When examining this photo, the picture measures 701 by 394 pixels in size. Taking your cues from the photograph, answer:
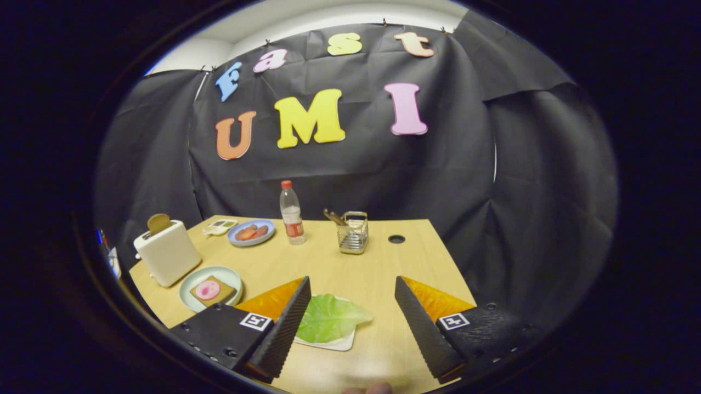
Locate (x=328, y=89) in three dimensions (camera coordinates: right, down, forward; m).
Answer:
(-0.112, -0.613, 0.710)

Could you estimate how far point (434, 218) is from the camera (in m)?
0.80

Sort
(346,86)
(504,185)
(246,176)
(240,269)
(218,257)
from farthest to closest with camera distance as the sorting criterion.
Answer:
(246,176) → (346,86) → (504,185) → (218,257) → (240,269)

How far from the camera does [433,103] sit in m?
0.65

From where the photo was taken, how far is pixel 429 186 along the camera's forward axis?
76.7 centimetres

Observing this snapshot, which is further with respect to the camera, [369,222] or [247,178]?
[247,178]

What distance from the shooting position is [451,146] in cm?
68.9

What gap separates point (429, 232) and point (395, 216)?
0.862ft

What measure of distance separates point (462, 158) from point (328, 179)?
2.123 feet

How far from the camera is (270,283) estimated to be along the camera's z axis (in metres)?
0.35

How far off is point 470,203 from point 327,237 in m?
0.69

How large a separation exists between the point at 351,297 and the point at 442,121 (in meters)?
0.85

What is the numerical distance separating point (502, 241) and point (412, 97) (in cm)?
86.1

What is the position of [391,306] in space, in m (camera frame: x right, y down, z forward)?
(0.078, 0.246, 0.274)

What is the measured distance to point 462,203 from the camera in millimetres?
739

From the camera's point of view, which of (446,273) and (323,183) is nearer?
(446,273)

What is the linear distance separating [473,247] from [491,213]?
9.66 inches

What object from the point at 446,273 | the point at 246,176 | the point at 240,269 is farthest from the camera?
the point at 246,176

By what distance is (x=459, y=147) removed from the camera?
0.68 m

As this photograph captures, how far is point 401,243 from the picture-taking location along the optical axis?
20.76 inches

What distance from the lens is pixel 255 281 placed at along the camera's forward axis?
0.35m

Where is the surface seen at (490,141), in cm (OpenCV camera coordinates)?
(67.3, -31.6, 61.1)

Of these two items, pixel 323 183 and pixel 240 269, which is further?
pixel 323 183
